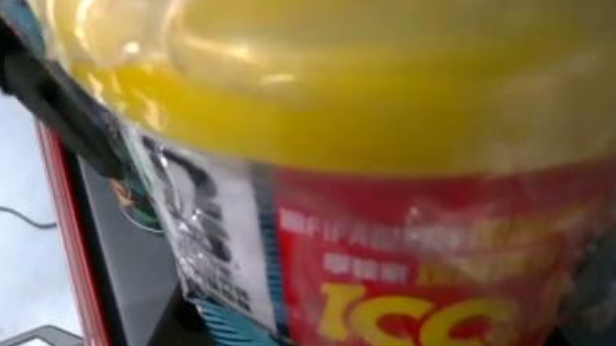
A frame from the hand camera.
Give the depth of the point at (35,215) relative to the camera.
(A) 114 cm (B) 63 cm
(A)
Please tell me the depth of the point at (54,330) as seen from the camera.
(A) 52 cm (B) 73 cm (C) 103 cm
(C)
Work out whether the point at (32,278) or the point at (0,122) is the more distant one.
(A) the point at (0,122) (B) the point at (32,278)
(A)
